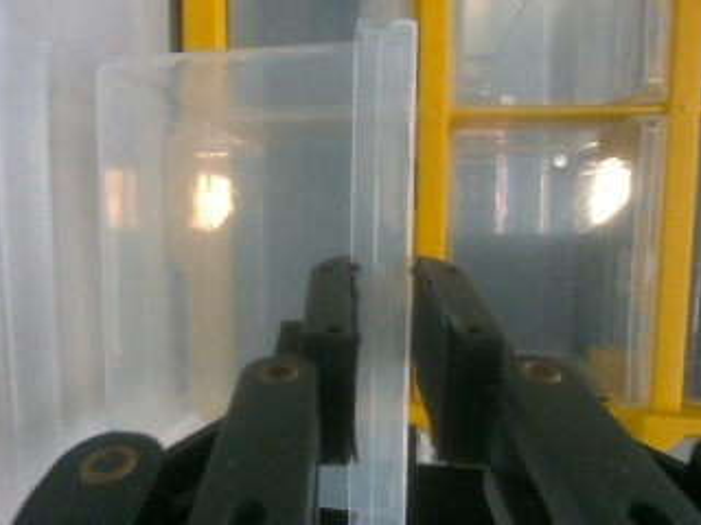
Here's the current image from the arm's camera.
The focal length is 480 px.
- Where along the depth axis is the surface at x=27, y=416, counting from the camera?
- Looks like 12.9cm.
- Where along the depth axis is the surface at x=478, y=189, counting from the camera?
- Looks like 20.0cm.
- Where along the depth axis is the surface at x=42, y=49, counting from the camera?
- Looks like 13.1cm.
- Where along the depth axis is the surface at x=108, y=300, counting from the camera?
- Looks like 15.8cm.
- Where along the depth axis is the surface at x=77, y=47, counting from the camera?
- Looks like 14.6cm.
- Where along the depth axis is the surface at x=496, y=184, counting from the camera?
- Looks like 19.9cm.
